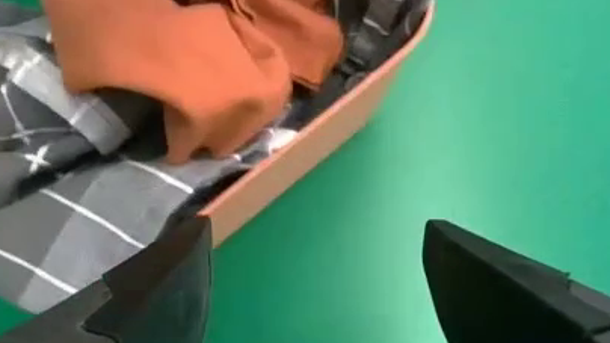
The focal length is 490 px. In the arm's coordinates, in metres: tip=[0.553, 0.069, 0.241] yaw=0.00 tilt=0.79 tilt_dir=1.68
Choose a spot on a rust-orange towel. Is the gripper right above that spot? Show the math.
Rust-orange towel: at (195, 17)
Spot straight below the gripper: (329, 328)
Gap right in the image ~ -0.053 m
Gap up in the image ~ 0.116 m
Image right, in the arm's axes = (cos(yaw), sin(yaw)) = (cos(0.00), sin(0.00)) = (1.000, 0.000)
Image up, in the arm's axes = (-sin(yaw), cos(yaw)) = (0.000, 1.000)
Move = gap right * image right + gap up * image up = -0.053 * (1.000, 0.000) + 0.116 * (0.000, 1.000) = (-0.053, 0.116) m
New position = tip + move = (0.553, 0.069) + (-0.053, 0.116) = (0.500, 0.185) m
Distance to move = sqrt((-0.053)**2 + 0.116**2) = 0.128 m
Lined up (within 0.02 m)? 0.128 >= 0.02, so no
